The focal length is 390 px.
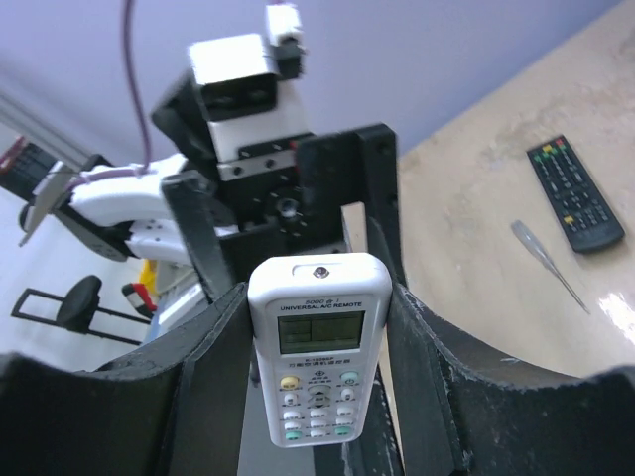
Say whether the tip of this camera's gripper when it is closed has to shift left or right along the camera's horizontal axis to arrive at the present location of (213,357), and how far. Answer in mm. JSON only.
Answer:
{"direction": "left", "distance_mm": 24}

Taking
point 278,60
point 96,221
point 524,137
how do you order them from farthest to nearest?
point 524,137 > point 96,221 > point 278,60

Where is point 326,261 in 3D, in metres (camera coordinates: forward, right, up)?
(0.137, 0.001, -0.006)

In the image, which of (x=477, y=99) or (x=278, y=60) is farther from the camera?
(x=477, y=99)

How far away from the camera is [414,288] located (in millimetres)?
531

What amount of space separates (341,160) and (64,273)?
9.055ft

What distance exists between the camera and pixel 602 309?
37.1 cm

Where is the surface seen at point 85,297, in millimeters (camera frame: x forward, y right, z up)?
(2030, -1257, -278)

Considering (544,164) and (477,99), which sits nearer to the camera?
(544,164)

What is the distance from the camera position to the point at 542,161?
49.0 cm

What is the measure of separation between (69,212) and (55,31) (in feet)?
1.044

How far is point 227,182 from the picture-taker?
0.782 ft

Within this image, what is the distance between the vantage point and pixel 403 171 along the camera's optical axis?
2.258 ft

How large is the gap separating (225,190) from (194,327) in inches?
6.18

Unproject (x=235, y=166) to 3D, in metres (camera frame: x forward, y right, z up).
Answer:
(0.234, -0.054, 0.047)

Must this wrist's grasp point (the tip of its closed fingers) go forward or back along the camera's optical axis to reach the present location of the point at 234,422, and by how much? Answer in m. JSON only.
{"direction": "back", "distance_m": 0.039}

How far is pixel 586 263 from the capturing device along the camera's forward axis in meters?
0.404

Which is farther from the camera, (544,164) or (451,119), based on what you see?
(451,119)

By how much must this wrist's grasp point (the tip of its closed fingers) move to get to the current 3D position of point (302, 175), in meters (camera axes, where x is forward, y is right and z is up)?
(0.084, -0.012, 0.059)

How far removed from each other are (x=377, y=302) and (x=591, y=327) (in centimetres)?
33.8

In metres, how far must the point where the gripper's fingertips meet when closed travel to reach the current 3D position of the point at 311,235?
0.123

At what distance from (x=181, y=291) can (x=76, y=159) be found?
1.197 ft

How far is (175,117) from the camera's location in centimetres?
26.7

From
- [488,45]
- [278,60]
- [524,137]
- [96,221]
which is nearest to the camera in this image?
[278,60]

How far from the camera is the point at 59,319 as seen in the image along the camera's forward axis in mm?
2070

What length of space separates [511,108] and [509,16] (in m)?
0.142

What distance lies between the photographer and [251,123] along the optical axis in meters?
0.227
